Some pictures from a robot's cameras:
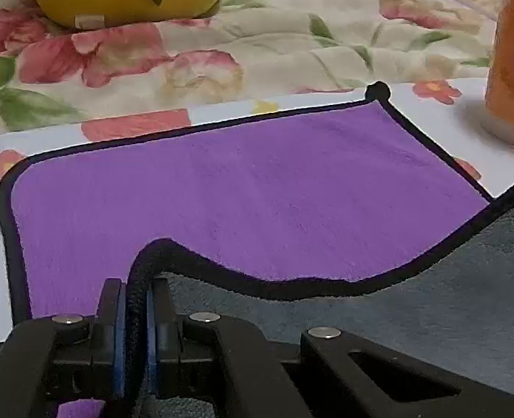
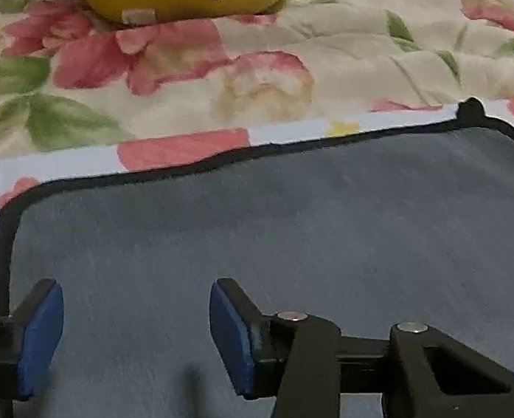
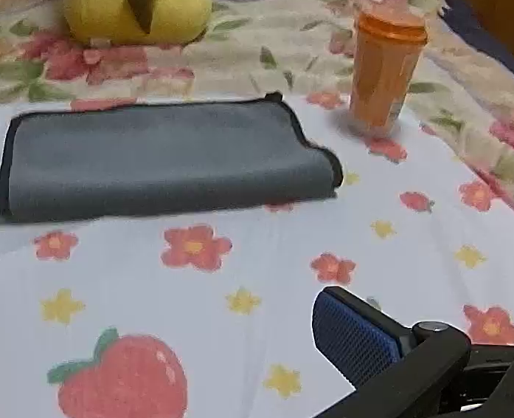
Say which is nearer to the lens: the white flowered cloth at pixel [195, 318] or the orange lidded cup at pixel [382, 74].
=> white flowered cloth
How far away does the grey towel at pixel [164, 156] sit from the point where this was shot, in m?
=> 0.501
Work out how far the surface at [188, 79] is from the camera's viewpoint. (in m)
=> 0.718
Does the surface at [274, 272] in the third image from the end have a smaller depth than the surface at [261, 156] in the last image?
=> yes
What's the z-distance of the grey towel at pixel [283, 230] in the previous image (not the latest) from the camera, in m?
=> 0.251
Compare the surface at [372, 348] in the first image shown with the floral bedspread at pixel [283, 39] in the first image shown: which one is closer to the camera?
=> surface at [372, 348] in the first image shown
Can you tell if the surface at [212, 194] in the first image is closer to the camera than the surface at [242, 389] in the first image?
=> no
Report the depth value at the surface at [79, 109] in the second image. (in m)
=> 0.375
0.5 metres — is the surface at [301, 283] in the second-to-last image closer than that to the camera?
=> yes
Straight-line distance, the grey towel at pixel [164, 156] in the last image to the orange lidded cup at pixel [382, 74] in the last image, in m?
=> 0.249
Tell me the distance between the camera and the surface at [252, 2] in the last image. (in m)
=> 1.010
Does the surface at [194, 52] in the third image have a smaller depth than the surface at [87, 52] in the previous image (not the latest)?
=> no
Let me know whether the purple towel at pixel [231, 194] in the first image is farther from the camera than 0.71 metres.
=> no
